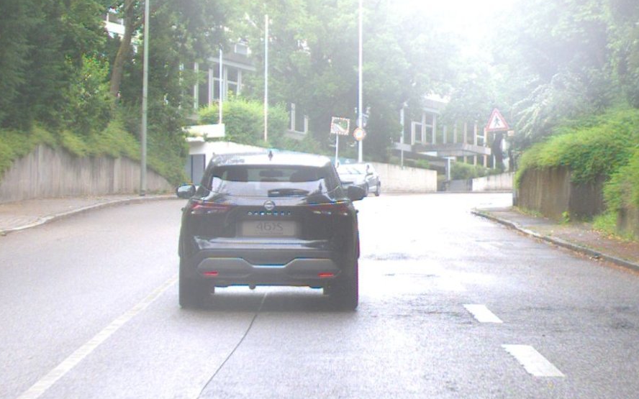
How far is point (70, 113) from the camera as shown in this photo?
251 feet

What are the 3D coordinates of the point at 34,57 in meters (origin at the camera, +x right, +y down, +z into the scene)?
(-7.06, -3.50, 61.24)

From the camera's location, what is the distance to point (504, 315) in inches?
934

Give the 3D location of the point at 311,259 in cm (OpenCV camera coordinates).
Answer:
(-7, 58, 2394)

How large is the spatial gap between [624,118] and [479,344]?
44222 mm

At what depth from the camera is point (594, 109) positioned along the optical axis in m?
64.7

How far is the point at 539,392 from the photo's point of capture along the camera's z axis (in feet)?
52.4

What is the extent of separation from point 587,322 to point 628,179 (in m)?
27.2

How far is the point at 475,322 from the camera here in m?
22.6

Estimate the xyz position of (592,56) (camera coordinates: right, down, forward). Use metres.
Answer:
(7.50, -3.90, 67.55)

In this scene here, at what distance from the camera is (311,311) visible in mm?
24082

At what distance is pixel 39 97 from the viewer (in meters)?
69.2

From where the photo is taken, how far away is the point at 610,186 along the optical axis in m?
60.7

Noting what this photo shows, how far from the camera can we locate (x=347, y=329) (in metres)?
21.2
